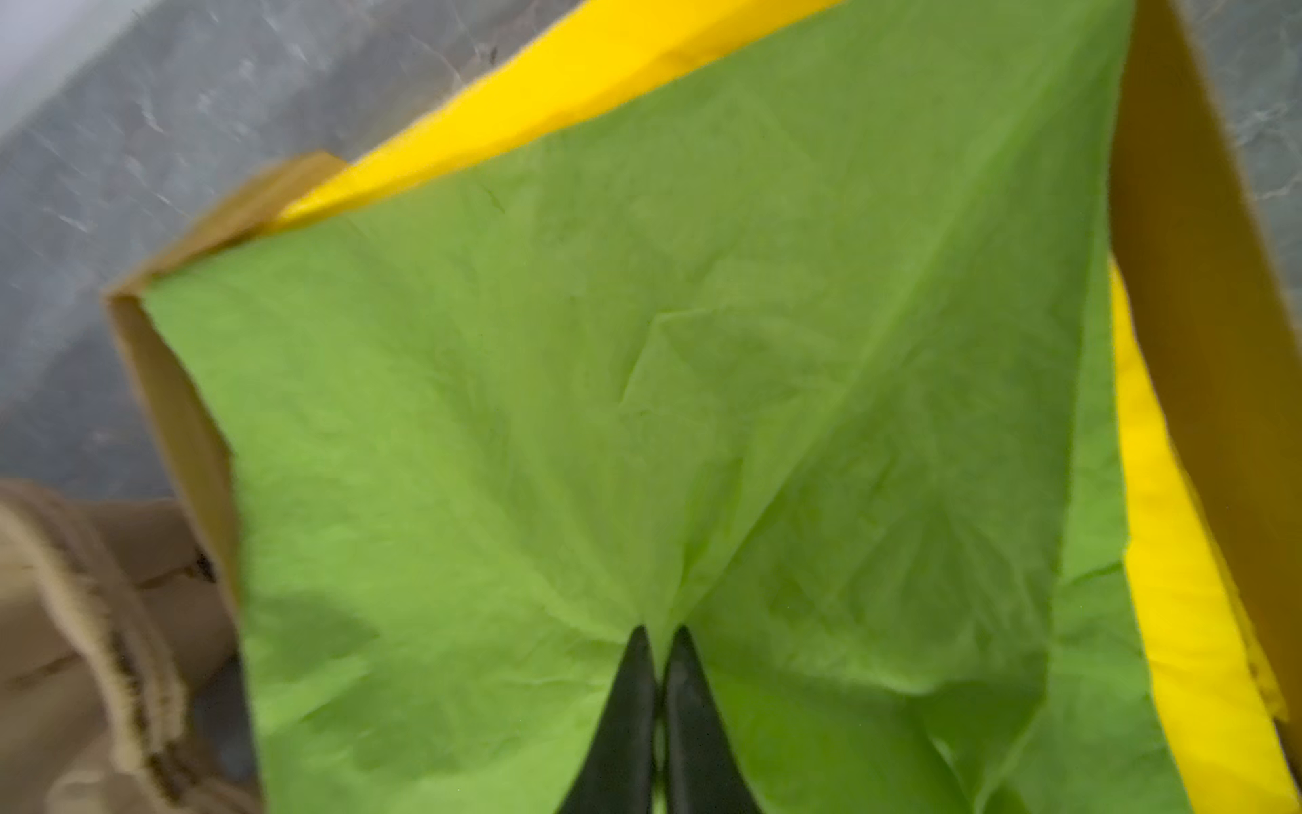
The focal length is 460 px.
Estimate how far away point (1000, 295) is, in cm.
8.7
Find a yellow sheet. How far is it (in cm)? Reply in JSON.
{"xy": [617, 49], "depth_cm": 9.0}
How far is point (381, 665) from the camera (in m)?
0.110
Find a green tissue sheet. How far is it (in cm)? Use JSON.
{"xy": [702, 368], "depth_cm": 9.8}
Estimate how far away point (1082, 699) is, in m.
0.092
